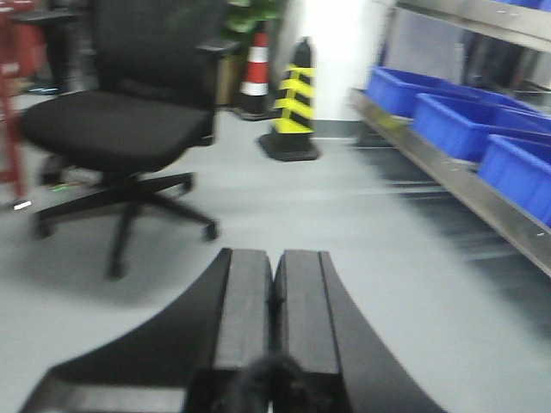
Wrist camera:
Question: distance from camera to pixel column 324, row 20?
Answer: Looks like 93.6in.

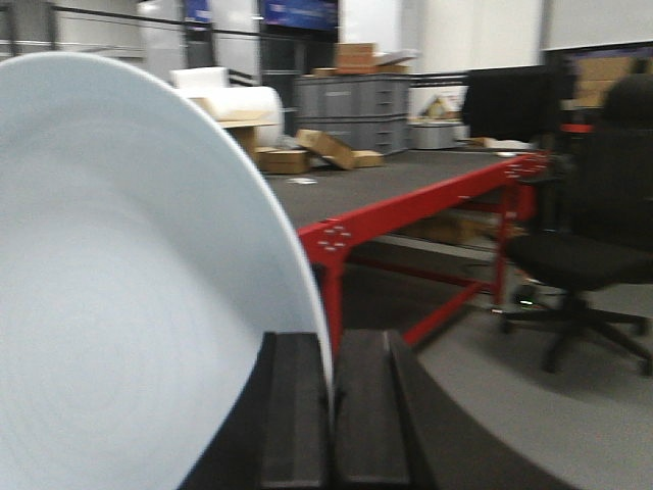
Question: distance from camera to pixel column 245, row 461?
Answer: Looks like 3.0in.

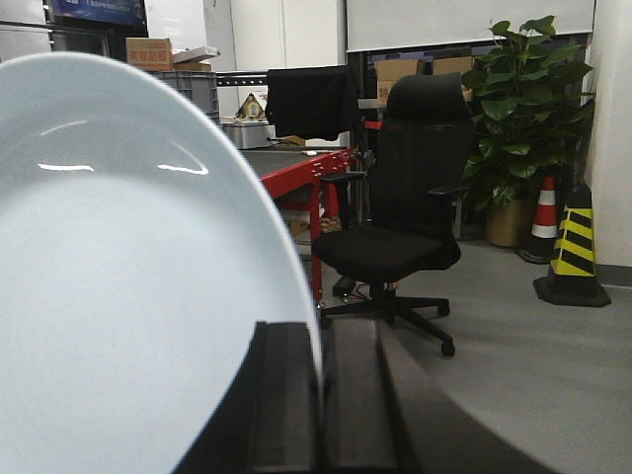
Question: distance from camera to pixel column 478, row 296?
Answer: Looks like 99.7in.

